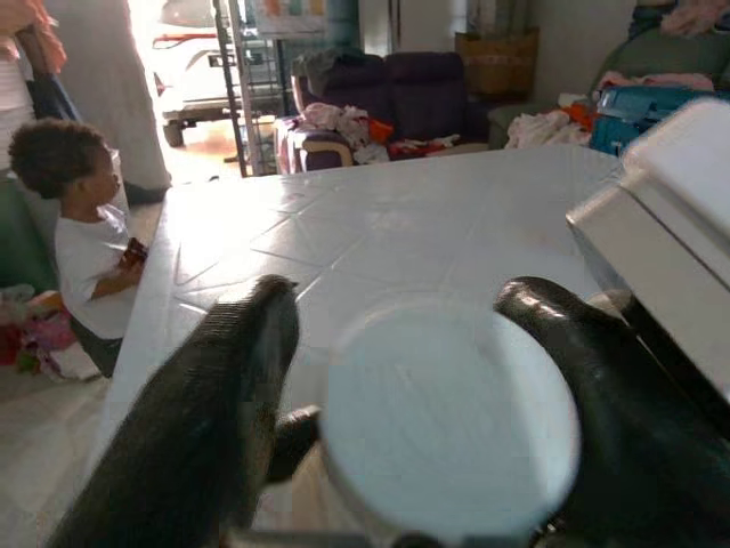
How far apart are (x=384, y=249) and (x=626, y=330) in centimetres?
41.3

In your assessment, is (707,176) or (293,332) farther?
(293,332)

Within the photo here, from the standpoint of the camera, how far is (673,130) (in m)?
0.070

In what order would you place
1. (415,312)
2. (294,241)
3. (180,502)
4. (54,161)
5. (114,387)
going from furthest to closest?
1. (54,161)
2. (294,241)
3. (114,387)
4. (415,312)
5. (180,502)

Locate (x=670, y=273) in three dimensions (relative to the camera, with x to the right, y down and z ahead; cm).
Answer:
(4.2, 0.0, 6.4)

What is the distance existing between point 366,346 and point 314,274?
1.199 feet

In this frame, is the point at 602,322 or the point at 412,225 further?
the point at 412,225

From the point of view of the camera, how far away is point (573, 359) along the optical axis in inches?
2.82

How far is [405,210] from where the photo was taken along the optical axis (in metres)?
0.586

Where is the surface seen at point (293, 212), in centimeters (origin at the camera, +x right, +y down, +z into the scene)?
(-9.6, -7.8, 59.5)

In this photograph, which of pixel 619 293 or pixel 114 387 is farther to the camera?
pixel 114 387

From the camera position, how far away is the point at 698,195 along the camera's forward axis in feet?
0.206

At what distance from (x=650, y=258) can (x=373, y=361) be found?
0.142ft

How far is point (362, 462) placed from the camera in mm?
65

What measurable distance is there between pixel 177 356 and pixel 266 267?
397 millimetres

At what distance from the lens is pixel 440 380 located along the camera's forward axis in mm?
71

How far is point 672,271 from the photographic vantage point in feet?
0.209

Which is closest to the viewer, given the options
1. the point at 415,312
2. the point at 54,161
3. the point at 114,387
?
the point at 415,312

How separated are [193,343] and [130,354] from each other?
0.317m

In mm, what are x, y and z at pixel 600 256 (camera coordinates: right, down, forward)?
(36, -3, 72)

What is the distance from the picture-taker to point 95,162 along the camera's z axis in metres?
0.993

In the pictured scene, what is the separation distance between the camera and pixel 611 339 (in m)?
0.071
